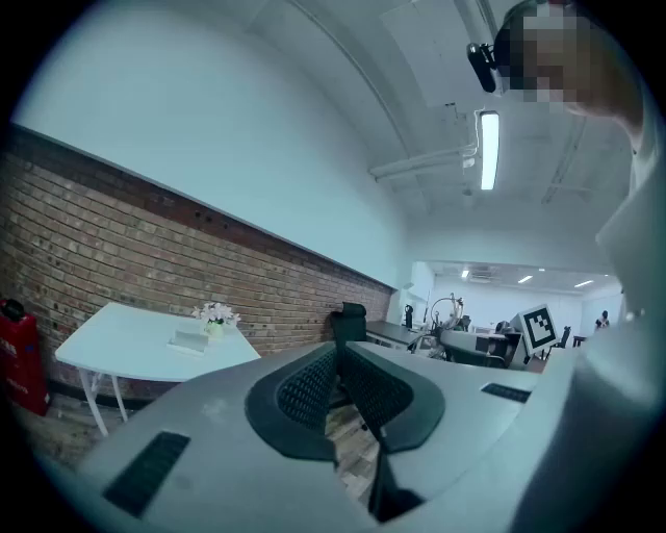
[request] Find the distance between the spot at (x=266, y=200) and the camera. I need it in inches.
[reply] 37.9 inches.
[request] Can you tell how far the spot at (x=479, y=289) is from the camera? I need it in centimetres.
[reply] 442.1 centimetres.
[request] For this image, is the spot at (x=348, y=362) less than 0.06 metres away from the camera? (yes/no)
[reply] No.
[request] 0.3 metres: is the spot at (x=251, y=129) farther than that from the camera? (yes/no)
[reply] Yes.
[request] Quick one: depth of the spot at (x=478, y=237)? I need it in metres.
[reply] 2.246 metres.
